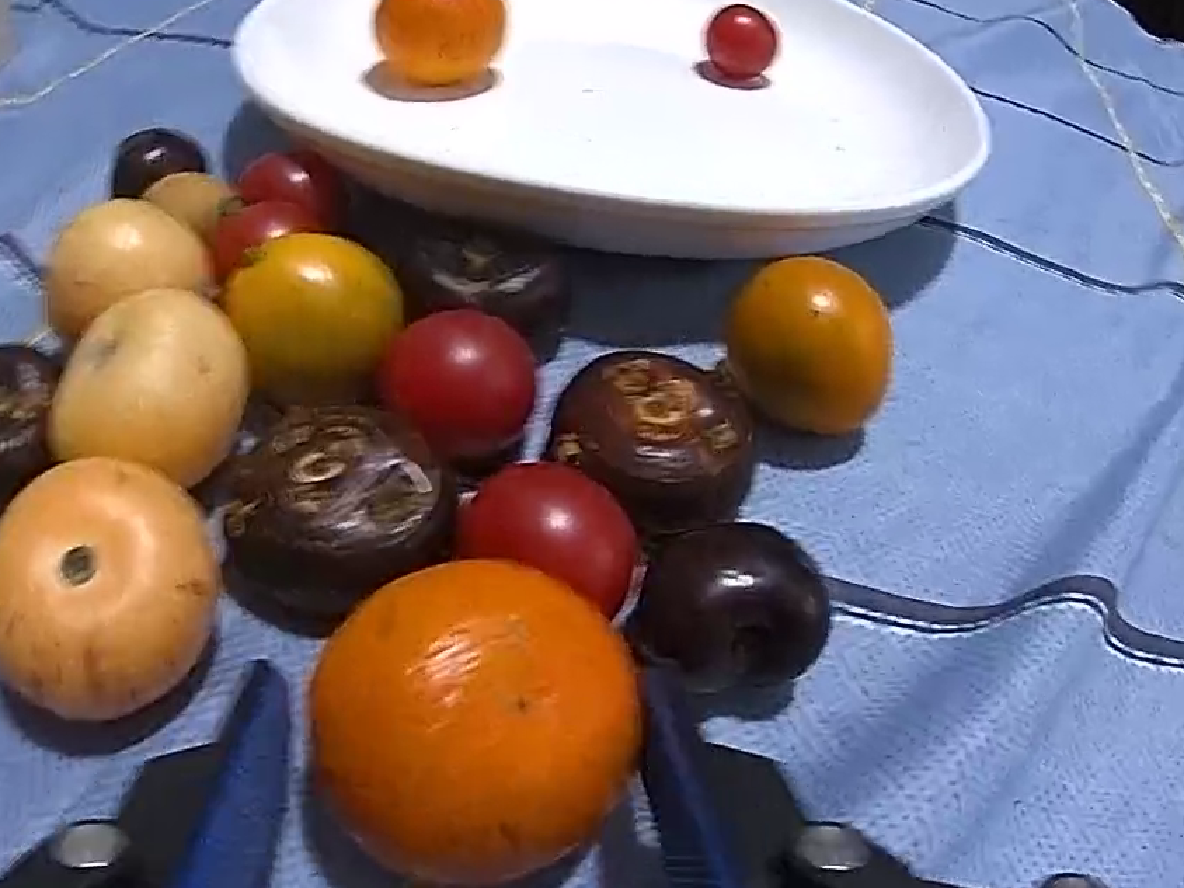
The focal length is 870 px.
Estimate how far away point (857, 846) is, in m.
0.074
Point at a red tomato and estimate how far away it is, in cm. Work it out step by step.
Position in the image: (552, 530)
Edges: (470, 495), (641, 565)
Size in pixels = sqrt((641 - 470)**2 + (565 - 495)**2) = 185 px
Actual size ~ 3.1 cm
Depth = focal length * actual size / size in pixels = 870 * 3.1 / 185 = 14.6 cm
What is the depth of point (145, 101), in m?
0.309
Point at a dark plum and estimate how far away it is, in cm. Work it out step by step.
Position in the image: (727, 602)
Edges: (720, 523), (737, 683)
Size in pixels = sqrt((737 - 720)**2 + (683 - 523)**2) = 161 px
Actual size ~ 2.6 cm
Depth = focal length * actual size / size in pixels = 870 * 2.6 / 161 = 14.0 cm
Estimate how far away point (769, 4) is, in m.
0.324
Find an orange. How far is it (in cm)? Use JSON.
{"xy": [473, 720], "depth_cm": 10.2}
